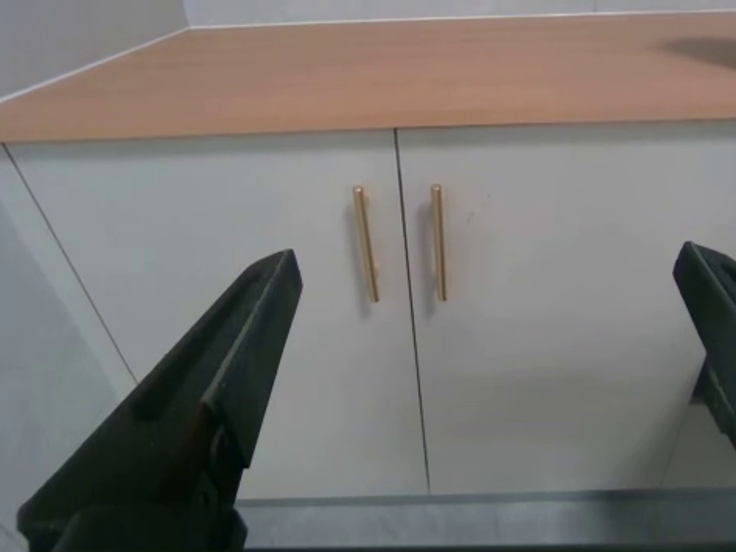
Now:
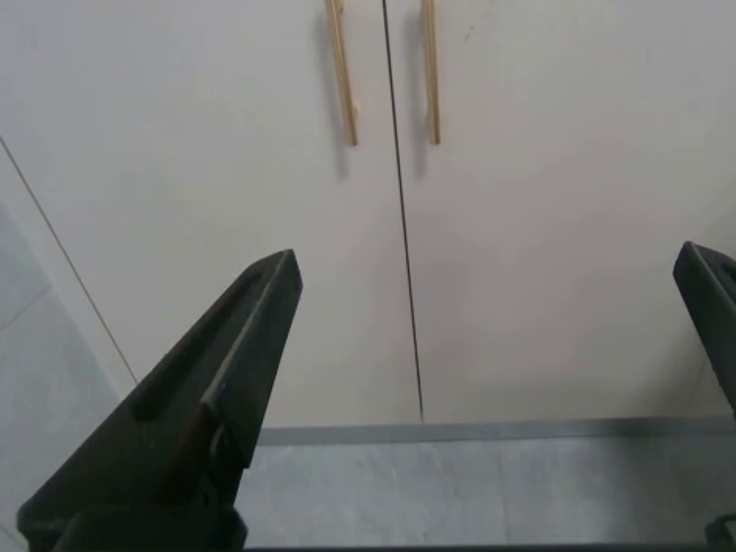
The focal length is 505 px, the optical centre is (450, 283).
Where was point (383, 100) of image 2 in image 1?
[399, 263]
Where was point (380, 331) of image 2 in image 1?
[393, 425]
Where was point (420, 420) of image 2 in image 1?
[427, 490]
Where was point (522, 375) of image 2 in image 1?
[515, 456]
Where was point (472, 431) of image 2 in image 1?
[472, 494]
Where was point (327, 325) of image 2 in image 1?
[348, 420]
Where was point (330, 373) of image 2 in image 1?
[350, 455]
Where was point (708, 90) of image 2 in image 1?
[669, 254]
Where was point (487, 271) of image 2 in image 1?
[486, 381]
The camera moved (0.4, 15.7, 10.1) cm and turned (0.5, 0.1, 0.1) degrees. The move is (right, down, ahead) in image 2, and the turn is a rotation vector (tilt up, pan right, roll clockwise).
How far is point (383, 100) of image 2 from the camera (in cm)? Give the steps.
In image 1: (399, 263)
Lens distortion: small
Corrected for the turn = (399, 263) rotated by (-0.5, -0.1, -0.1) degrees = (398, 267)
Parallax in y = 267 - 100 = 167 px
Pixels from centre = 267 - 283 = -16 px
Depth = (focal length * move down - pixels from centre * move ahead) / parallax = (505 * 15.7 - (-16) * 10.1) / 167 = (7928.5 - (-161.6)) / 167 = 8090.1 / 167 = 48.4 cm
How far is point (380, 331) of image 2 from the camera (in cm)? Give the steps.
In image 1: (393, 425)
Lens distortion: small
Corrected for the turn = (393, 425) rotated by (-0.5, -0.1, -0.1) degrees = (392, 430)
Parallax in y = 430 - 331 = 99 px
Pixels from centre = 430 - 283 = 147 px
Depth = (focal length * move down - pixels from centre * move ahead) / parallax = (505 * 15.7 - 147 * 10.1) / 99 = (7928.5 - 1484.7) / 99 = 6443.8 / 99 = 65.1 cm
